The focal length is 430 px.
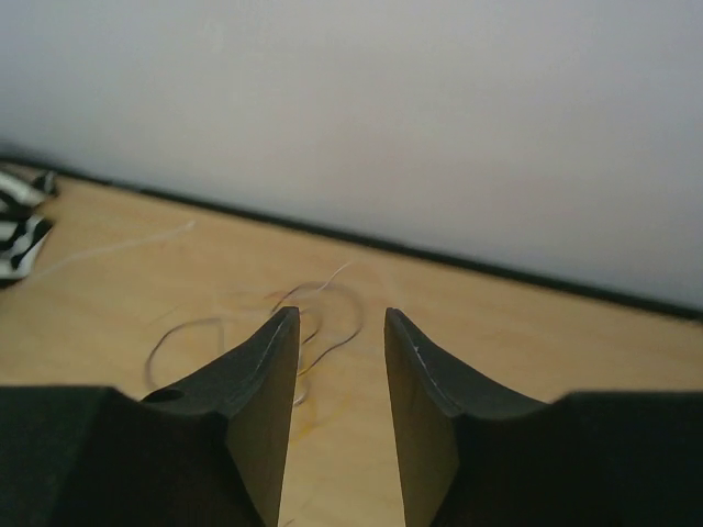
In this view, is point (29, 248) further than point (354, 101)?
Yes

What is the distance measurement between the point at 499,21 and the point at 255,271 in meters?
0.385

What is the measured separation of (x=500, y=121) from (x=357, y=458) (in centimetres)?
36.4

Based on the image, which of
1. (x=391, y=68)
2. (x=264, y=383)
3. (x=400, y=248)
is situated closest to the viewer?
(x=264, y=383)

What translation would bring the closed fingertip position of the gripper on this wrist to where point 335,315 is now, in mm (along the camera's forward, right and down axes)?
(373, -17, 42)

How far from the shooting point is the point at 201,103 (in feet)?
1.717

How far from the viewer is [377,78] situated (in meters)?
0.429

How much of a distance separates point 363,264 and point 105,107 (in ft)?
1.338

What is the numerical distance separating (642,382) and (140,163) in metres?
0.726

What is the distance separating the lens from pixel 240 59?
1.501 ft

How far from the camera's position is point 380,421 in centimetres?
44.8

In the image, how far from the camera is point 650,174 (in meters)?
0.421

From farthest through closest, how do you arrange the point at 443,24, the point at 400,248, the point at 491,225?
the point at 400,248 → the point at 491,225 → the point at 443,24

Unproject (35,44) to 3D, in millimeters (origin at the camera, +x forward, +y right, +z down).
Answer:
(526, -393, -274)

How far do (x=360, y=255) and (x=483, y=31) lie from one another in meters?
0.299

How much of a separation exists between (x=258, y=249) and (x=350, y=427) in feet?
0.867

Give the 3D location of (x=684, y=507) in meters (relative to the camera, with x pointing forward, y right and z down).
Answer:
(0.029, 0.023, 0.017)

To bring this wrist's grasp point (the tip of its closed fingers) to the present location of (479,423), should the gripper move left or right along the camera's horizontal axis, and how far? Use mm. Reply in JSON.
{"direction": "right", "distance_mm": 19}

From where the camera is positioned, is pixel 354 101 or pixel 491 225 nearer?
pixel 354 101

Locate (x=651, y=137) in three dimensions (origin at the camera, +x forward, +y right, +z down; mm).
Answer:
(393, 274, -119)

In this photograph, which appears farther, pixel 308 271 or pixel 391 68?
pixel 308 271

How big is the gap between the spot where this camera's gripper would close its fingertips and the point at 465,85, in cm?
34.0

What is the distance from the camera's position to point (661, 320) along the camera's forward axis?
517 mm

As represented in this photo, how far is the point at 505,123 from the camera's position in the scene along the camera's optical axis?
0.426 m

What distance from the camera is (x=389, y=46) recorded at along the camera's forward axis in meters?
0.400

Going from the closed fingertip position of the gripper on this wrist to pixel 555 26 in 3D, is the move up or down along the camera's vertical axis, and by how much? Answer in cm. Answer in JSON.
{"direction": "up", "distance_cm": 21.3}

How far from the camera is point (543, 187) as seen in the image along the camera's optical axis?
0.471 meters
